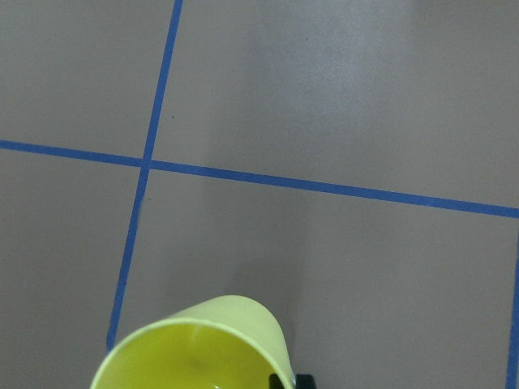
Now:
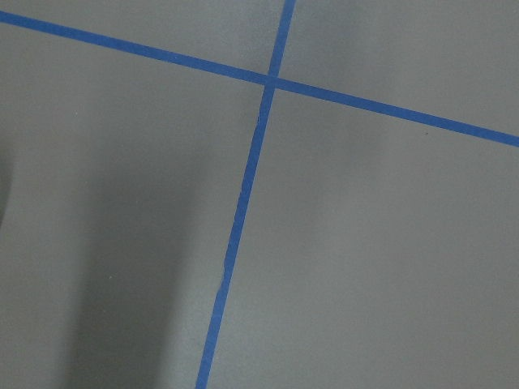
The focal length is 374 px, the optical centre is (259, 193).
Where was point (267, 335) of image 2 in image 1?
out of view
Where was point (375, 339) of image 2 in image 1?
out of view
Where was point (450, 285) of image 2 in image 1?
out of view
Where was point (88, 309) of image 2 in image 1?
out of view
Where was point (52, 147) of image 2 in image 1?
[322, 284]
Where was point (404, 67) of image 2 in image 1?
out of view
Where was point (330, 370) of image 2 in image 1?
out of view
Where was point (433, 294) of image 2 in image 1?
out of view
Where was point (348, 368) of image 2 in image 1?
out of view
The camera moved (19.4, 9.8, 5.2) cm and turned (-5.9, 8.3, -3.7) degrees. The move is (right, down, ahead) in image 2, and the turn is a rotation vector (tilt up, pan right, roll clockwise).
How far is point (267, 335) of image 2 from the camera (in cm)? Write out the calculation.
Match in image 1: out of view, so can't triangulate
Depth ≈ 35.7 cm
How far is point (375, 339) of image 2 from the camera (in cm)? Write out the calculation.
Match in image 1: out of view, so can't triangulate
Depth ≈ 36.4 cm
